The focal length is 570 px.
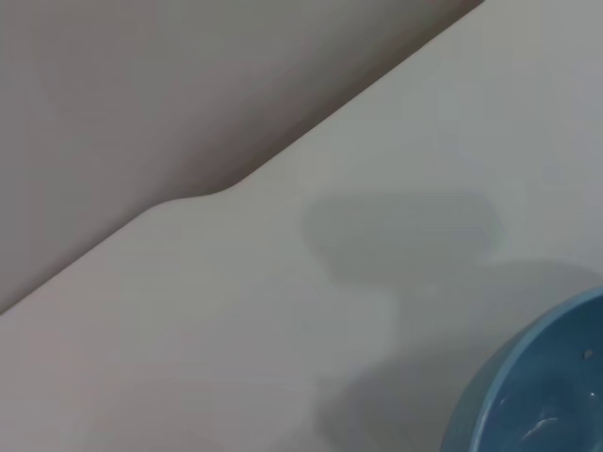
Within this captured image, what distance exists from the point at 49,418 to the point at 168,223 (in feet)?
0.437

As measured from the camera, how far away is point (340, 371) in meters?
0.303

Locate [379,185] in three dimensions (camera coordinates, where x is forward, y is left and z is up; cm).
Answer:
(33.8, -5.0, 2.5)

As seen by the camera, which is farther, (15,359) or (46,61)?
(15,359)

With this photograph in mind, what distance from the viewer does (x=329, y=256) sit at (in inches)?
12.96

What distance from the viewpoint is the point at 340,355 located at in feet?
1.004

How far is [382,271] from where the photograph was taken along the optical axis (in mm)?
317

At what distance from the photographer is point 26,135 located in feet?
0.945

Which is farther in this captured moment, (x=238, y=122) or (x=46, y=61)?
(x=238, y=122)

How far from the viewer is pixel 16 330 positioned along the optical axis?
0.367 m

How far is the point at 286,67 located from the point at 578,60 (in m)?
0.171

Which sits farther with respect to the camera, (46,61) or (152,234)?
(152,234)

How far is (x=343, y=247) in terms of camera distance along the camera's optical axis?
12.95 inches

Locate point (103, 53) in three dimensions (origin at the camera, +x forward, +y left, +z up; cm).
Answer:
(27.7, 9.2, 8.4)

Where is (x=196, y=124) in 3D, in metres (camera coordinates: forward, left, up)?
(0.353, 0.061, 0.064)

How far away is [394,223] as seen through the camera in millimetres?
326

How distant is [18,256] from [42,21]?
0.529ft

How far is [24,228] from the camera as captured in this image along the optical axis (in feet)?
1.106

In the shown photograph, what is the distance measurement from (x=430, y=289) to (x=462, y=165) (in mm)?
76

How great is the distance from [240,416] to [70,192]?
16.1 cm

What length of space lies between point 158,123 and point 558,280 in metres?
0.232
